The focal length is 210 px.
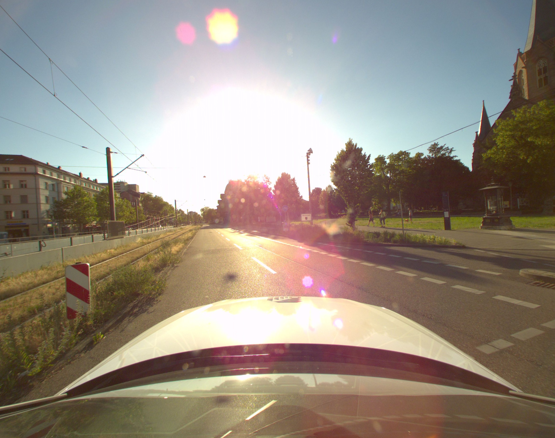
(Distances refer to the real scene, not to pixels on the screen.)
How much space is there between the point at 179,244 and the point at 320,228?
1163 cm

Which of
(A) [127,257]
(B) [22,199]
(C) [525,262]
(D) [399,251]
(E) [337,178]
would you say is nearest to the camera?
(C) [525,262]

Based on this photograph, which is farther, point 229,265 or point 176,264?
point 176,264

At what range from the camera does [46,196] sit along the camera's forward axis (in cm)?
4984

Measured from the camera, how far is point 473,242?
407 inches

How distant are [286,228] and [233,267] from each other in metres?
13.9

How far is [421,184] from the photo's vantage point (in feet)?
141

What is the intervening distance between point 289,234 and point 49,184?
6680 centimetres

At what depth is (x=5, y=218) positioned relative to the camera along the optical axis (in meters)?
46.0

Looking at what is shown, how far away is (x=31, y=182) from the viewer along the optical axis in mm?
47580

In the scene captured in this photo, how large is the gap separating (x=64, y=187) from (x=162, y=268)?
238 feet

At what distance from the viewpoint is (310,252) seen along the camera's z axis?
9.57m

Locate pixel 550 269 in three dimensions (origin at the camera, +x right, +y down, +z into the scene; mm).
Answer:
(6479, 1234, 4997)

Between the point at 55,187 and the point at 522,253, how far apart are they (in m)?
81.0

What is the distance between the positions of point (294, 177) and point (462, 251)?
73.9 feet

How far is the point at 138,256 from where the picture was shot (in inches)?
413

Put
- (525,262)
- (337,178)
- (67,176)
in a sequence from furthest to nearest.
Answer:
1. (67,176)
2. (337,178)
3. (525,262)

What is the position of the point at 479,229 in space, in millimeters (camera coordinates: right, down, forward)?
(13738, 792, 14397)

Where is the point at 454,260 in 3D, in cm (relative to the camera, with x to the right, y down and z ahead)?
(569, 140, 685)

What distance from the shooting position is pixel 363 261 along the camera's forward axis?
23.8 ft

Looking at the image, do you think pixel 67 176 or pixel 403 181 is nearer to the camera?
pixel 403 181

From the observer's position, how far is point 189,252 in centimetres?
1118

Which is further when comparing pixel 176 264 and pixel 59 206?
pixel 59 206
